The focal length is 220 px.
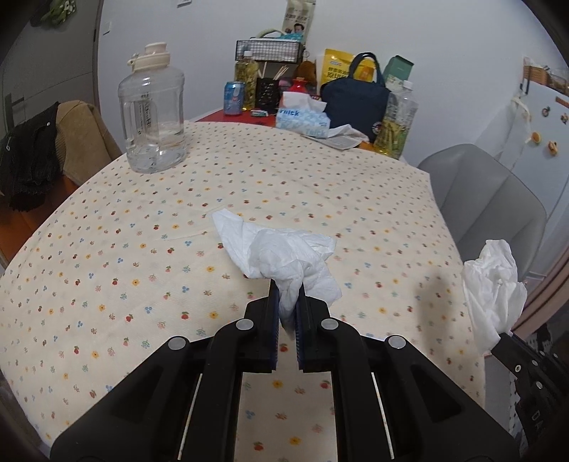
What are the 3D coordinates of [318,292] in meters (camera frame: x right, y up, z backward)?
(0.021, -0.040, -0.130)

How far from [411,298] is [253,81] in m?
0.789

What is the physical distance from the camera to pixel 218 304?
0.589 ft

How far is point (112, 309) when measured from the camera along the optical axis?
0.485ft

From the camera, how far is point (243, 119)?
614 millimetres

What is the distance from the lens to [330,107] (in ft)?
1.874

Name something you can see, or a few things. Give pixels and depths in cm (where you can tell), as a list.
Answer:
- crumpled white tissue (284, 256): 12.2 cm
- water jug (153, 110)
- floral tablecloth (149, 213): 24.8 cm

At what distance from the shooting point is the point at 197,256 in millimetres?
214

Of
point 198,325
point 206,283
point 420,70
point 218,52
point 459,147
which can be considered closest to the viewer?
point 198,325

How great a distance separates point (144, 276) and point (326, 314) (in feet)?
0.607

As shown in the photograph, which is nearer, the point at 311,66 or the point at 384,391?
the point at 384,391

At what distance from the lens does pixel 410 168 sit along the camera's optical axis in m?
0.492

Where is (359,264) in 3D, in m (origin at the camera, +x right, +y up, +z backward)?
(0.085, -0.042, -0.237)

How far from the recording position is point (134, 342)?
13.3 cm

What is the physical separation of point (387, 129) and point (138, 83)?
583 millimetres

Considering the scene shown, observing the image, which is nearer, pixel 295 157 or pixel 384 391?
pixel 384 391

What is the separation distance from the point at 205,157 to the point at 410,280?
38.8cm

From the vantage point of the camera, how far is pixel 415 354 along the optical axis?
0.056 metres
